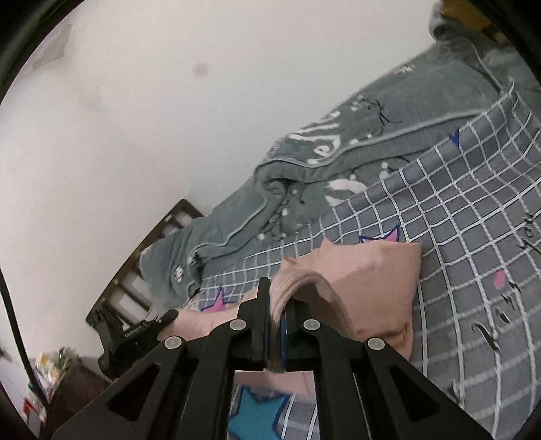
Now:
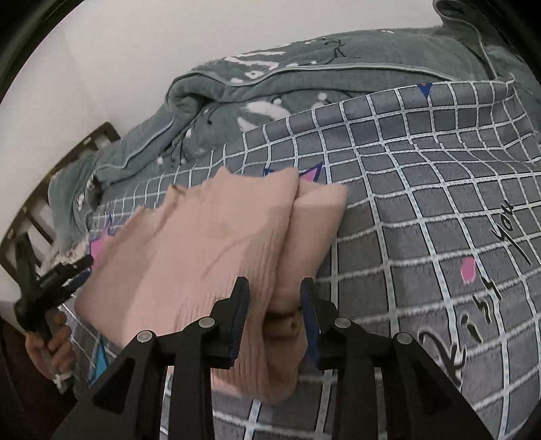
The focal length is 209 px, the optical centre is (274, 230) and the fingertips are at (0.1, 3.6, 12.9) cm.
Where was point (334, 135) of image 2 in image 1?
[401, 196]
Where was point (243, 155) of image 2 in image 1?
[337, 226]
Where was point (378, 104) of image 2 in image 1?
[427, 164]
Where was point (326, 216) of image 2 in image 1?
[409, 264]
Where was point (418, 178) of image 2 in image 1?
[464, 221]
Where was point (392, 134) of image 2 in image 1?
[442, 184]
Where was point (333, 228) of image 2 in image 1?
[416, 272]
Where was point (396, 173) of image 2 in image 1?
[449, 221]
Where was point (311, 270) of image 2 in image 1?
[407, 302]
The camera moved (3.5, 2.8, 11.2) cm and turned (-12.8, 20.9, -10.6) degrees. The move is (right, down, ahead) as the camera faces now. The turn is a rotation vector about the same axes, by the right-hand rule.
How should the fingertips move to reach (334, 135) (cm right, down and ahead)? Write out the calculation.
Same point in image 1: (401, 196)
Lens distortion: too large to triangulate
Depth ~ 27.0 cm
Right of the camera ~ 8.6 cm
Down from the camera ~ -13.7 cm
From the fingertips = (right, down, depth) - fingertips = (8.6, -13.7, 27.0) - (0.1, 3.6, 12.9) = (8.5, -17.3, 14.1) cm
Would the fingertips close on that exact spot? no
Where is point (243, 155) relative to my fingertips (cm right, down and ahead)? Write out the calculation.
Same point in image 1: (337, 226)
Lens distortion: too large to triangulate
Depth ~ 33.3 cm
Right of the camera ~ -5.3 cm
Down from the camera ~ -12.6 cm
From the fingertips = (right, down, depth) - fingertips = (-5.3, -12.6, 33.3) - (0.1, 3.6, 12.9) = (-5.4, -16.2, 20.4) cm
Would the fingertips close on that exact spot? no
